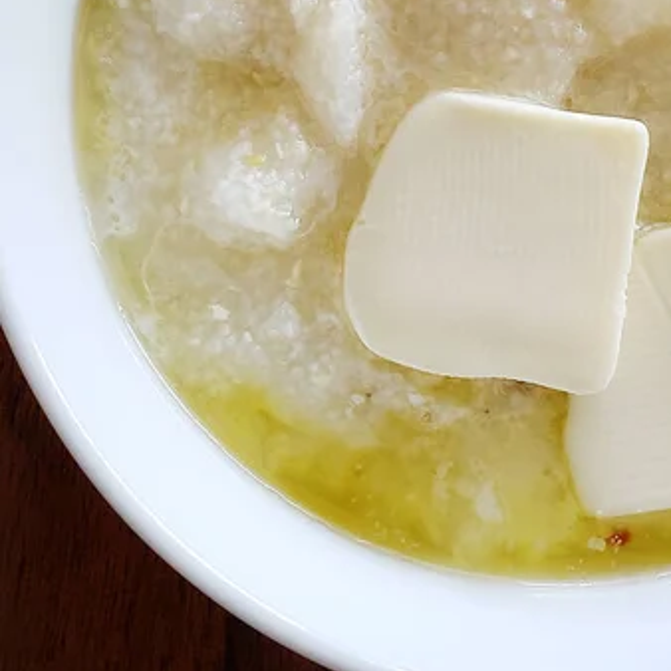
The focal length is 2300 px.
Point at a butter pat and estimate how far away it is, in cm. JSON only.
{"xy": [499, 243], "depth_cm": 26.1}
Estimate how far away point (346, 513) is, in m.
0.27
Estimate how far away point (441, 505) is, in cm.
26.9
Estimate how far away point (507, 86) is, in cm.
26.4
